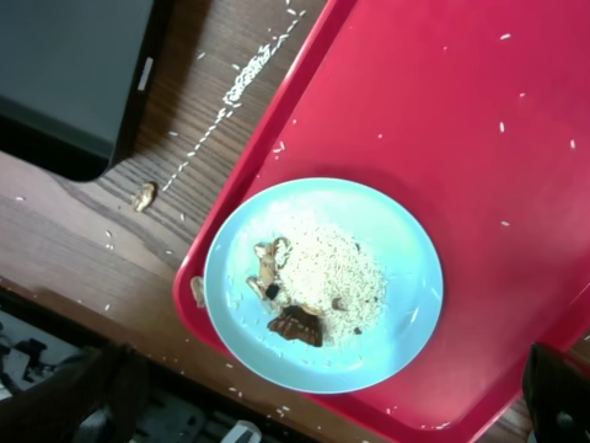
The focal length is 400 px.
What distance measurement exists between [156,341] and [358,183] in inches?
9.19

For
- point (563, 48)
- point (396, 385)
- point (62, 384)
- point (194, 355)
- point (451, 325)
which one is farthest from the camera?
point (194, 355)

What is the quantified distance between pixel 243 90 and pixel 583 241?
28.2cm

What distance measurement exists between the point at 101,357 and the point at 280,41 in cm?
25.0

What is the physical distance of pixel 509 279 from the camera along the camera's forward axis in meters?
0.30

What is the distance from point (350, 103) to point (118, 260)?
0.759 ft

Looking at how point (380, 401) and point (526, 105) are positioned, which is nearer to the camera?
point (526, 105)

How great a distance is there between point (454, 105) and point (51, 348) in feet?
1.27

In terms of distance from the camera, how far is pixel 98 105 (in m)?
0.31

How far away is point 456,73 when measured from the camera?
0.875 feet

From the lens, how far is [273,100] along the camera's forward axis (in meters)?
0.28

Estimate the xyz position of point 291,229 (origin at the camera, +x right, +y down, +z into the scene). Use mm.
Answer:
(-2, 6, 310)

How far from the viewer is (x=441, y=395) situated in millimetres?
345

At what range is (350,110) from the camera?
285 mm

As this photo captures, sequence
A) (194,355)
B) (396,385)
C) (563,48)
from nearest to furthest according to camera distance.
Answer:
(563,48)
(396,385)
(194,355)

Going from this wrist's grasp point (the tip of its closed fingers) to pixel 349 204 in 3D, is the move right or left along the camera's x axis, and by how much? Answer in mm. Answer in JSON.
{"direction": "right", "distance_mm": 33}

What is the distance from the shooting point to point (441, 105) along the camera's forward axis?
274 mm

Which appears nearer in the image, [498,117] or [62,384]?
[62,384]

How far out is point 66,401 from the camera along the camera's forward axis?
0.07 metres

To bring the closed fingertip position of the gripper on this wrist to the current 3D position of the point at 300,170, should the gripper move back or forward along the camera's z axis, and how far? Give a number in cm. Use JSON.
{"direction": "forward", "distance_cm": 20.8}

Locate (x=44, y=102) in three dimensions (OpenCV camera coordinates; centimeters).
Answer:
(-18.6, -8.9, 31.6)

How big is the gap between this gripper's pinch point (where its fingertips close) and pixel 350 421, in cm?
31.7

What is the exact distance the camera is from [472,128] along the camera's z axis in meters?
0.28

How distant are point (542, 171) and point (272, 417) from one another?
0.32 meters

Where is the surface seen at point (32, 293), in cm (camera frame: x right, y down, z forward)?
(-23.1, 6.4, 37.4)

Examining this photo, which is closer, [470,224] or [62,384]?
[62,384]

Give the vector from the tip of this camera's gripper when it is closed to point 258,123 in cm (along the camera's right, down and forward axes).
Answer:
(-3.3, -10.2, 18.8)
